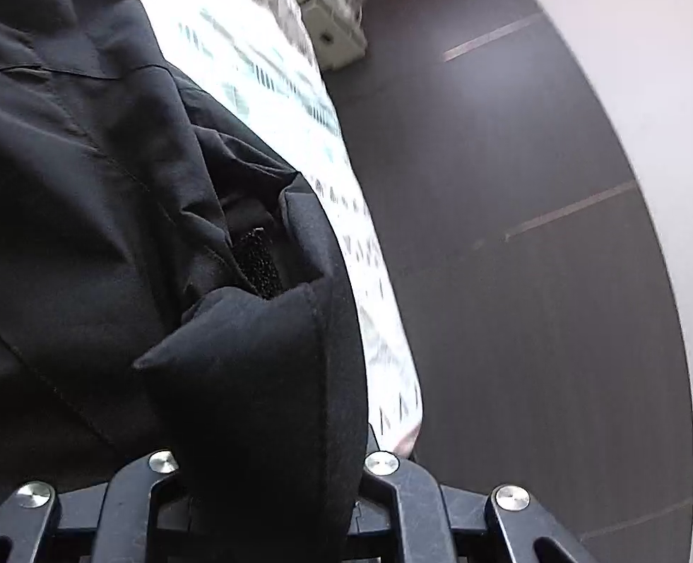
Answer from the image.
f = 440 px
how far away is the spot at [528, 193] from the camera in this shot
Report lengths in mm. A rough figure will do. Number only.
1389

Estimate depth: the spot at [85, 439]. Report lengths in mm. A rough figure will do. Number only.
153

Let me know the depth of the spot at [280, 143]. Report lengths in mm. A rough figure will do. Number only.
574

Compute the depth of the spot at [242, 477] in camera coordinates. Report lengths in mm. A rough figure will do. Number only.
67

Which one is farther, camera-wise: the spot at [306, 446] or the spot at [60, 386]?
spot at [60, 386]

Measure the spot at [280, 143] to the spot at [60, 386], straight line. Report lengths in mm. A rough figure will do. Number only.
489

Less than 910mm between the lens and the spot at [588, 370]?
nope

